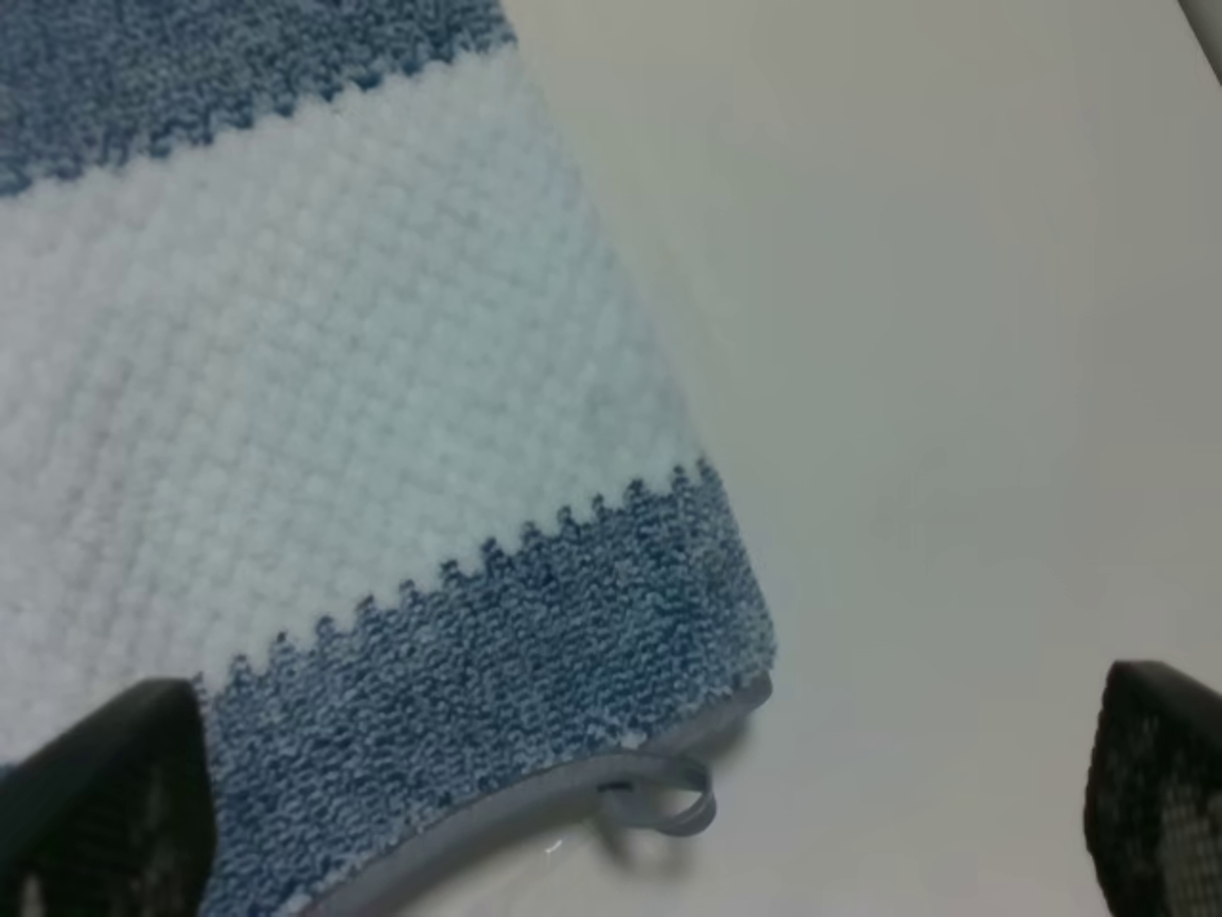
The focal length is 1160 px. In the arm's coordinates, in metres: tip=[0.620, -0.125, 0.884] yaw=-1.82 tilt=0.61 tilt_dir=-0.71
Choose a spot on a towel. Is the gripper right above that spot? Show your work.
Towel: at (354, 463)
Where the gripper would land: (442, 692)
Error right in the picture ≈ -0.018 m
Error up in the picture ≈ 0.043 m
Picture right, in the arm's axes = (cos(yaw), sin(yaw)) = (cos(-1.82), sin(-1.82)) = (-0.247, -0.969)
Picture up, in the arm's axes = (-sin(yaw), cos(yaw)) = (0.969, -0.247)
Move = error right × picture right + error up × picture up = -0.018 × (-0.247, -0.969) + 0.043 × (0.969, -0.247) = (0.046, 0.007) m
Goal = tip + move = (0.620, -0.125) + (0.046, 0.007) = (0.666, -0.118) m
Distance to move = √(0.046² + 0.007²) = 0.047 m
Lined up (within 0.02 m)? 0.047 ≥ 0.02, so no
